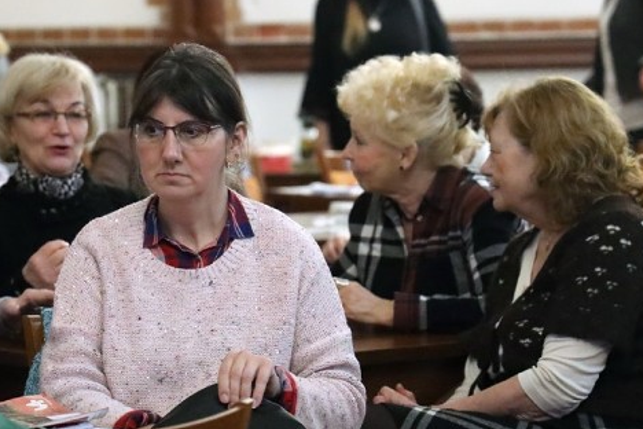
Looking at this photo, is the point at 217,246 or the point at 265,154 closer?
the point at 217,246

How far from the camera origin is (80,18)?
18.3 meters

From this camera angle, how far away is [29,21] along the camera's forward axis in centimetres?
1835

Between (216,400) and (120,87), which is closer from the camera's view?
(216,400)

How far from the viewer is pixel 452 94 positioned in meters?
8.38

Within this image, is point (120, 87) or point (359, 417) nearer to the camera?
point (359, 417)

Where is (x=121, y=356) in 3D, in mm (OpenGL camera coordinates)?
(-334, -238, -6220)

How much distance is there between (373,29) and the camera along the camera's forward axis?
15.6 meters

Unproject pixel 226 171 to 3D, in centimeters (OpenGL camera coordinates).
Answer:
(-17, 8, -658)

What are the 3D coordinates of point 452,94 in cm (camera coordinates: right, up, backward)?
(29, 27, -838)

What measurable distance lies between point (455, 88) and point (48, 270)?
3.44ft

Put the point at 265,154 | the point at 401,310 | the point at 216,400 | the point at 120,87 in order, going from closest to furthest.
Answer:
the point at 216,400 → the point at 401,310 → the point at 265,154 → the point at 120,87

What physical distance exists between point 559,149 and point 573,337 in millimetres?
482

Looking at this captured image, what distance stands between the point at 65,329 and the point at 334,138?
378 inches

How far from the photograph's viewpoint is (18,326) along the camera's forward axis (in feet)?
26.3

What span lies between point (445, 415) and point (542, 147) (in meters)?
0.56

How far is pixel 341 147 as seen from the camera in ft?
51.3

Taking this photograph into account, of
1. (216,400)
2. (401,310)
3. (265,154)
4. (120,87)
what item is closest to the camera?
(216,400)

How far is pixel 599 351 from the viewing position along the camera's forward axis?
6.43 meters

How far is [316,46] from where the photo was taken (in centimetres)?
1587

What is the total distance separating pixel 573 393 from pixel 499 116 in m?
0.76

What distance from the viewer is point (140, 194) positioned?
8.31m

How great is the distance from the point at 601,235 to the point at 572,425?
0.33 m
